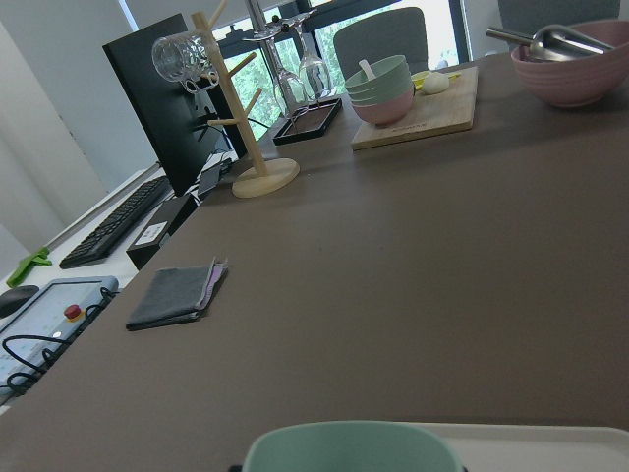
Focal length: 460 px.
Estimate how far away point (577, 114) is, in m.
0.759
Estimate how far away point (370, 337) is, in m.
0.491
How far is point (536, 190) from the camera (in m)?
0.620
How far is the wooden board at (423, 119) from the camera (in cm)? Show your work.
Physical span ≈ 24.7 cm
Endpoints: (369, 147), (475, 94)
Apparent span = √((475 - 369)² + (147 - 94)²) = 119 px
Depth = focal length · physical span / apparent span = 460 · 24.7 / 119 = 95.5 cm
